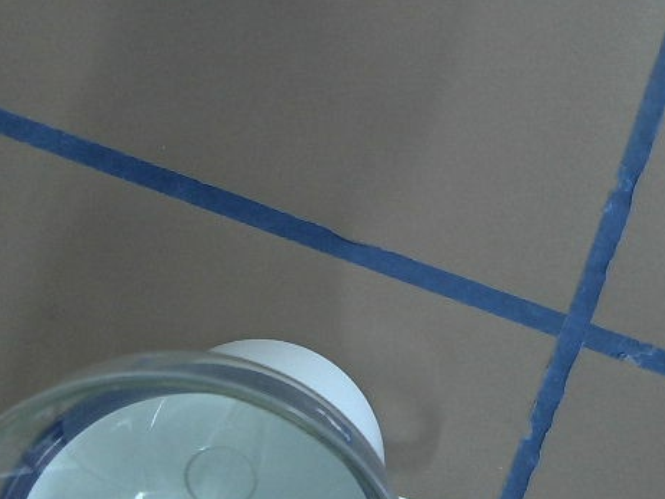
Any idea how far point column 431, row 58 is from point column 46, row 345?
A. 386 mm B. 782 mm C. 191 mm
C.
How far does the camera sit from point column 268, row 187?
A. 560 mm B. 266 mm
B.
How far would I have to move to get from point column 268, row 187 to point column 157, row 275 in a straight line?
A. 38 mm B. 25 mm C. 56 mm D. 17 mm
C.
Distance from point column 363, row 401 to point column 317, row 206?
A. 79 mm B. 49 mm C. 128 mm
A.
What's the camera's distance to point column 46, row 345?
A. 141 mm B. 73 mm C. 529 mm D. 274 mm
D.
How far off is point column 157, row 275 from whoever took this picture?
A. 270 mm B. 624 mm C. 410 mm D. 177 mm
A.
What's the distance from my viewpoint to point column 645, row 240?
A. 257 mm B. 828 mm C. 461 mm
A.
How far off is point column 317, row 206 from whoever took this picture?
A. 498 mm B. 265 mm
B.
